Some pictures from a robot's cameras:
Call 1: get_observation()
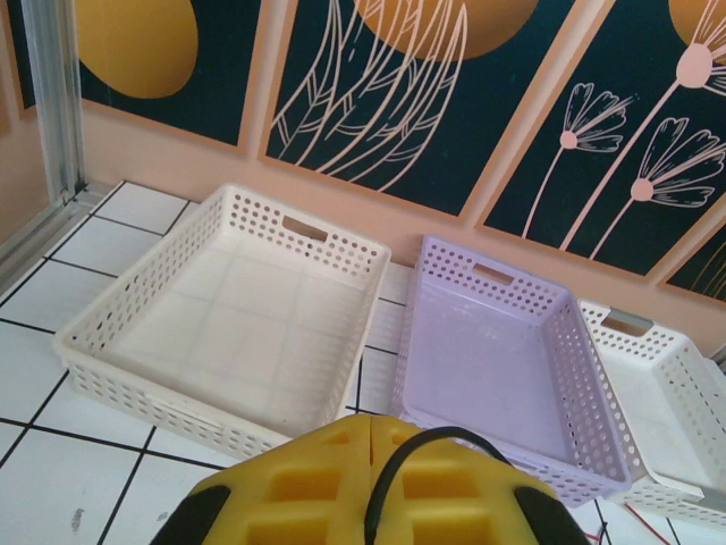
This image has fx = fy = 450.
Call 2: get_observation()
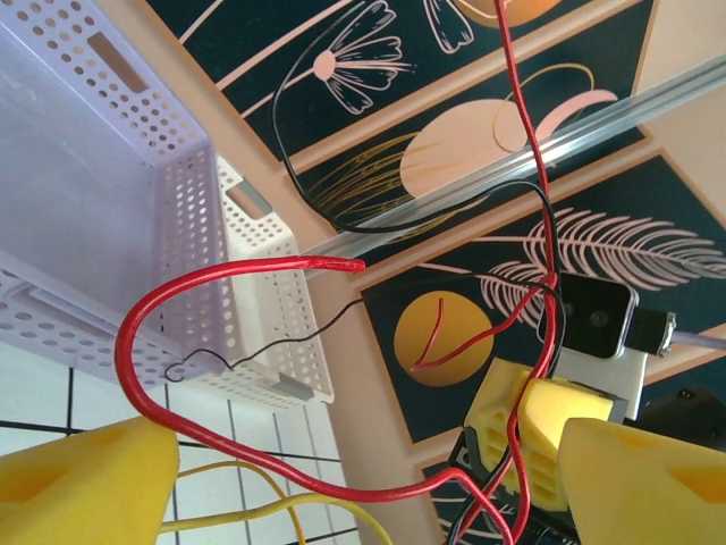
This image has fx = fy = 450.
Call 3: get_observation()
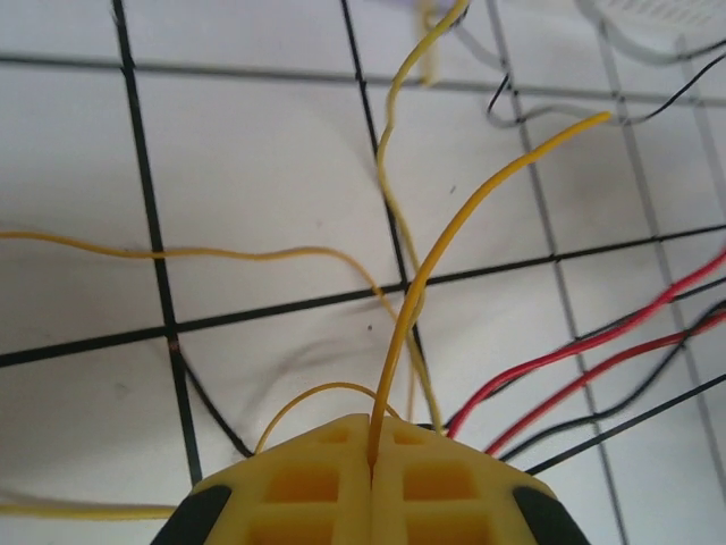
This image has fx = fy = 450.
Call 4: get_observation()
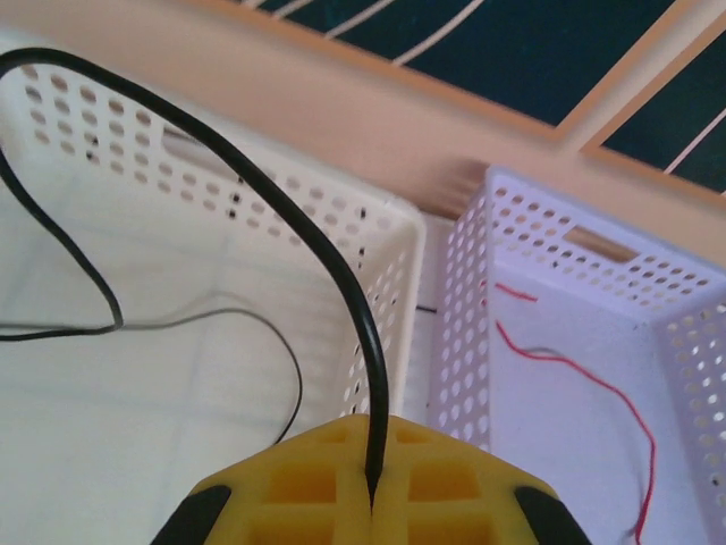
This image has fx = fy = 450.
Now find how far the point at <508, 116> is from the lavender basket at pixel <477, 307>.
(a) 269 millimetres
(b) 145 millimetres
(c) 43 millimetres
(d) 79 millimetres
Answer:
(b) 145 millimetres
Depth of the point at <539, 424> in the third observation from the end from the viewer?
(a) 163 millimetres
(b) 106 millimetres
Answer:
(a) 163 millimetres
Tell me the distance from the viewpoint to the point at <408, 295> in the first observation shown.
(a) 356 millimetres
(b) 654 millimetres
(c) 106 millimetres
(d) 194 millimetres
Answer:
(b) 654 millimetres
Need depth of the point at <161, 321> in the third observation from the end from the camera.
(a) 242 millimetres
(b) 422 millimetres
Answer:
(b) 422 millimetres
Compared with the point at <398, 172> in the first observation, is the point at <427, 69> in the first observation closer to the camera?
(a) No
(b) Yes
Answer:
(b) Yes
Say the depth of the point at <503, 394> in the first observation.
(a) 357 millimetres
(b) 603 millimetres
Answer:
(b) 603 millimetres
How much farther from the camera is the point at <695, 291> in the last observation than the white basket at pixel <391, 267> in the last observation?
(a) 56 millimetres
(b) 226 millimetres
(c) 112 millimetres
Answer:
(c) 112 millimetres
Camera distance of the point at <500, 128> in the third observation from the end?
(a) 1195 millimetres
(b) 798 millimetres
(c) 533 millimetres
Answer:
(b) 798 millimetres
